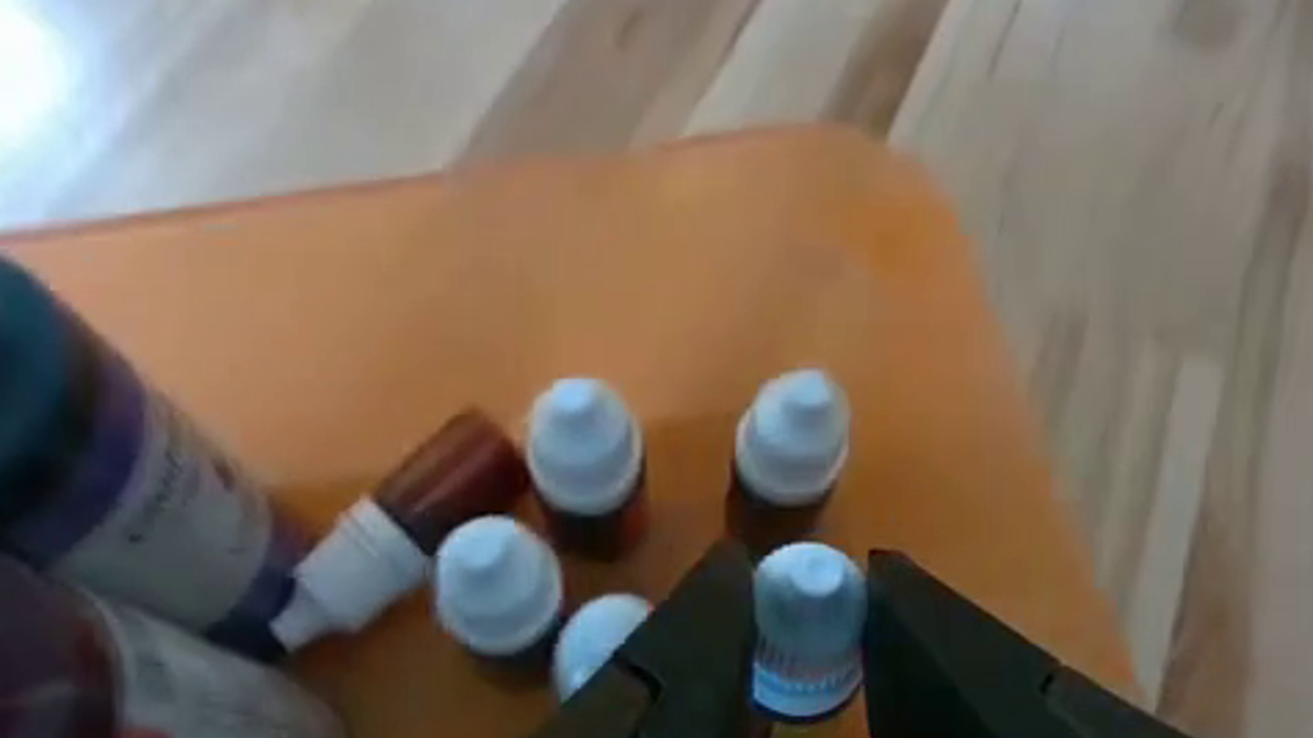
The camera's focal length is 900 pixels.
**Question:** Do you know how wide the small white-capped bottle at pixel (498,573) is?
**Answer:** 1.7 centimetres

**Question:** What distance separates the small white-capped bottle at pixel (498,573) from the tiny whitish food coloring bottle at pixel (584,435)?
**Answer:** 2.4 centimetres

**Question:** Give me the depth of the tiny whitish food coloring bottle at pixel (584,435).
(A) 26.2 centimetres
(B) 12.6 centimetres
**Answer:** B

